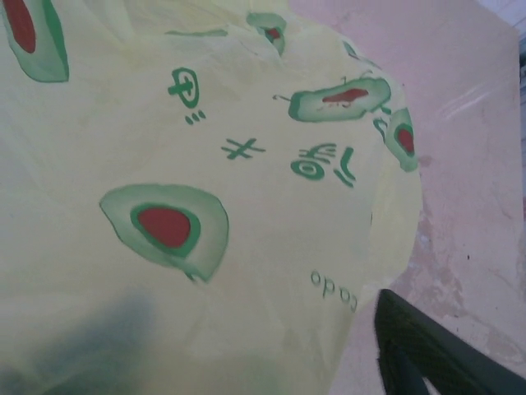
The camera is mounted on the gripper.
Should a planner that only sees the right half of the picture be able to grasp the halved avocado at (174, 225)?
No
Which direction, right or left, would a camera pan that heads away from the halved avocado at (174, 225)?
Right
